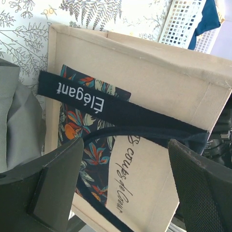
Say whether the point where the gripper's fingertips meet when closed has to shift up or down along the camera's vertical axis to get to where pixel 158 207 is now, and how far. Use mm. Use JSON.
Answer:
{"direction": "down", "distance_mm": 99}

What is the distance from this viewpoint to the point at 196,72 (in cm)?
19.2

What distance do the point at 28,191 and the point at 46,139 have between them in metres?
0.317

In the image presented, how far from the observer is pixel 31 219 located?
73mm

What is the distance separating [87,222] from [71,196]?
287 millimetres

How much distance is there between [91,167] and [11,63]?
0.186 meters

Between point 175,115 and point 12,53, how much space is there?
0.735ft

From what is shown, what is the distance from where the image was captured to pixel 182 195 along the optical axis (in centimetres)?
10.6

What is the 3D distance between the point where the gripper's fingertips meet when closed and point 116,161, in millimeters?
122

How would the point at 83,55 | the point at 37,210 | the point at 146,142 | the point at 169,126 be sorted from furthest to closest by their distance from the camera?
the point at 83,55 > the point at 146,142 > the point at 169,126 > the point at 37,210

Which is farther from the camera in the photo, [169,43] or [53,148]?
[169,43]

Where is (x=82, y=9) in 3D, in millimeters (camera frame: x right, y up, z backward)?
(-55, 174, -313)

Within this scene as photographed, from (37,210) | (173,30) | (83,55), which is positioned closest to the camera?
(37,210)

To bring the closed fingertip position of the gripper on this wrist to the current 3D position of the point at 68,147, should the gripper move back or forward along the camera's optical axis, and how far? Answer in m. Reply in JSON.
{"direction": "back", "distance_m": 0.031}

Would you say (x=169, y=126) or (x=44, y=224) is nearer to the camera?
(x=44, y=224)

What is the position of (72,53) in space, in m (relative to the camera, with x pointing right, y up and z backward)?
(-0.063, 0.091, -0.283)

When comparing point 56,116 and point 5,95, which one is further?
point 56,116

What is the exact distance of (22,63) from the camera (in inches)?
10.74

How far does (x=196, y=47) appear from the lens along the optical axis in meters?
0.768

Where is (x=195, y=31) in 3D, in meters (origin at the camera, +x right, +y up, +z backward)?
(0.289, 0.306, -0.672)

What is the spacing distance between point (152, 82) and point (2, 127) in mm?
201

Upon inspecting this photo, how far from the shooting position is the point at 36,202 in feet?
0.247

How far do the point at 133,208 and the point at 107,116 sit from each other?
14.1cm

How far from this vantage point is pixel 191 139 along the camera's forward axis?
189 millimetres

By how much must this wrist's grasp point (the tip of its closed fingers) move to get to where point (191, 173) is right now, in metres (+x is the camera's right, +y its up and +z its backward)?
(0.031, -0.009, 0.059)

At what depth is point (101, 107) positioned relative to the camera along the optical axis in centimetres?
25.7

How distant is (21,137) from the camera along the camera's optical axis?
278mm
